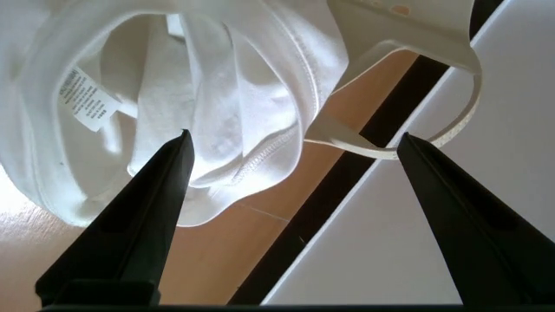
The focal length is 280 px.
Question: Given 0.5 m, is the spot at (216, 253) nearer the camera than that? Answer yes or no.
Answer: No

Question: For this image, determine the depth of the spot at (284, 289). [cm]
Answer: About 72.0 cm

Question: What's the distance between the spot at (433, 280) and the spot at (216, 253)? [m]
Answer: About 0.456 m

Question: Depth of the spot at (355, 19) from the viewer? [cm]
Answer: About 31.8 cm

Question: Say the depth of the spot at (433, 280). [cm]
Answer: About 52.0 cm

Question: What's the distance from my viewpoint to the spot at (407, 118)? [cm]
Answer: About 68.5 cm

